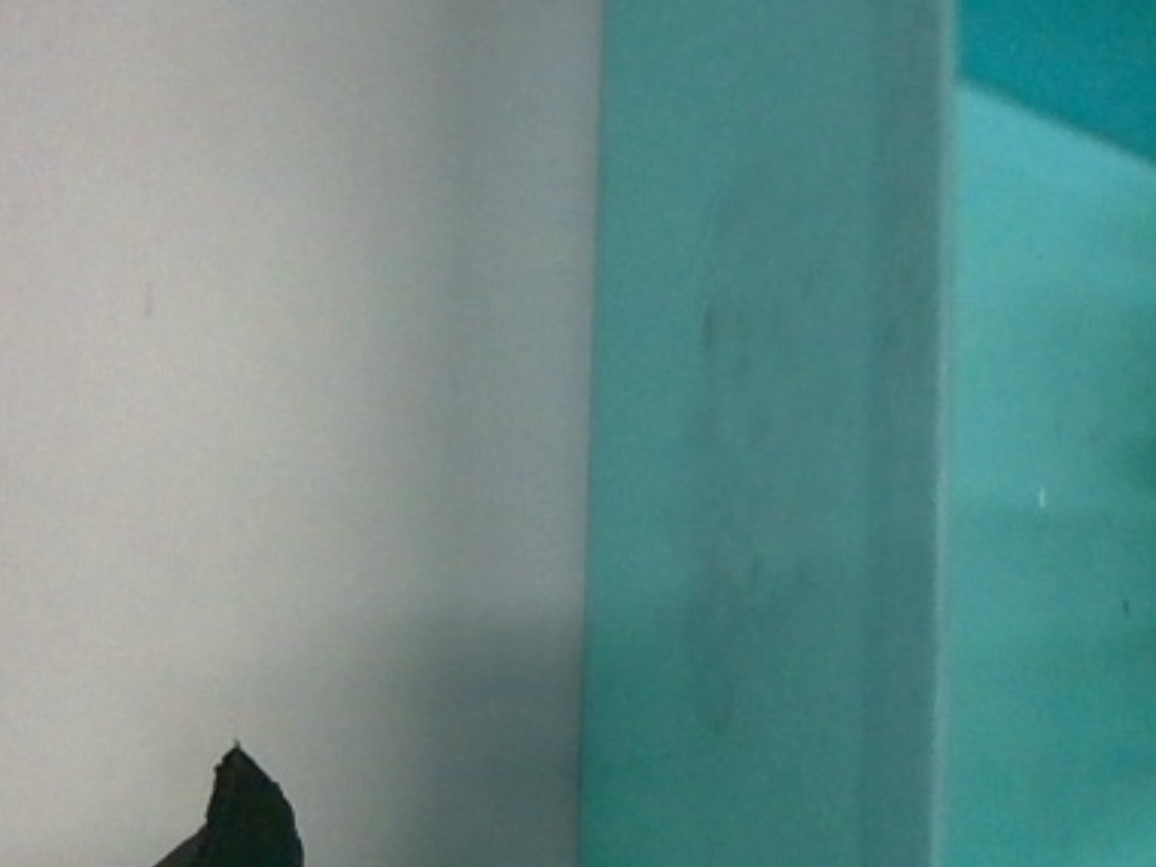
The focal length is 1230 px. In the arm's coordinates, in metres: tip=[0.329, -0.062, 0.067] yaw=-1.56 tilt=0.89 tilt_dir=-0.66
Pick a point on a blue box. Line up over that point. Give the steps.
Blue box: pixel (1066, 141)
Where the gripper would land: (288, 774)
Gap right in the picture: about 0.210 m
Gap up in the picture: about 0.162 m
Picture right, in the arm's axes = (cos(yaw), sin(yaw)) = (cos(-1.56), sin(-1.56)) = (0.011, -1.000)
Picture up, in the arm's axes = (-sin(yaw), cos(yaw)) = (1.000, 0.011)
Move = gap right * picture right + gap up * picture up = 0.210 * (0.011, -1.000) + 0.162 * (1.000, 0.011) = (0.164, -0.208) m
Goal = tip + move = (0.329, -0.062) + (0.164, -0.208) = (0.493, -0.270) m
Distance to move = sqrt(0.164^2 + (-0.208)^2) = 0.265 m
Lined up already (within 0.02 m)? 0.265 >= 0.02, so no
